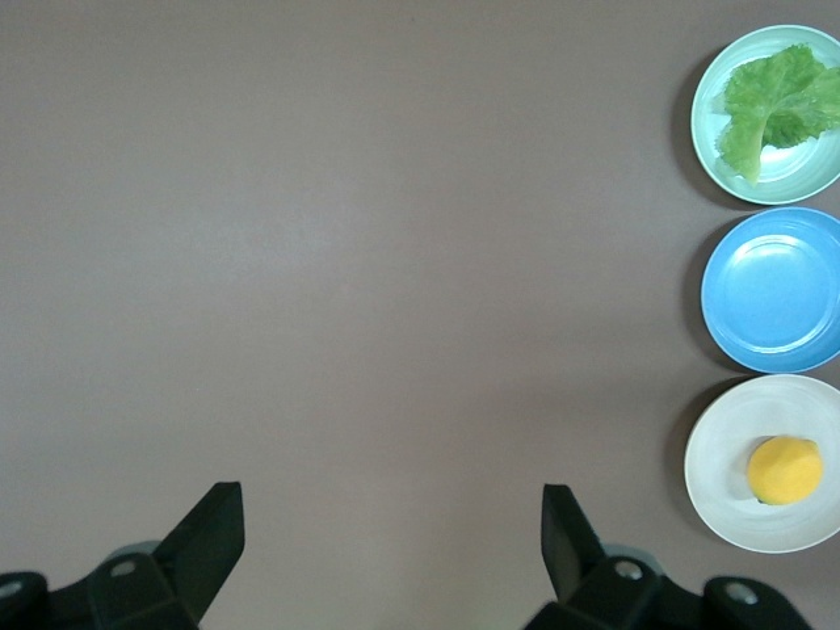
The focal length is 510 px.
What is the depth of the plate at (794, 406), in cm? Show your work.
Physical size ≈ 22.1 cm
Edges: (762, 377), (762, 551)
Size in pixels = 551 − 377 = 174 px
Depth = focal length × physical size ÷ size in pixels = 510 × 22.1 ÷ 174 = 64.8 cm
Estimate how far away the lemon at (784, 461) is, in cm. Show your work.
Physical size ≈ 7.7 cm
Edges: (784, 436), (784, 503)
Size in pixels = 503 − 436 = 67 px
Depth = focal length × physical size ÷ size in pixels = 510 × 7.7 ÷ 67 = 58.6 cm
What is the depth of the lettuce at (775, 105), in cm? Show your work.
Physical size ≈ 11.2 cm
Edges: (747, 63), (801, 143)
Size in pixels = √((801 − 747)² + (143 − 63)²) = 97 px
Depth = focal length × physical size ÷ size in pixels = 510 × 11.2 ÷ 97 = 58.9 cm
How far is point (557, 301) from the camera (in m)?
0.629
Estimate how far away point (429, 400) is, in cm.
64.5
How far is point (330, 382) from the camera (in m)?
0.645
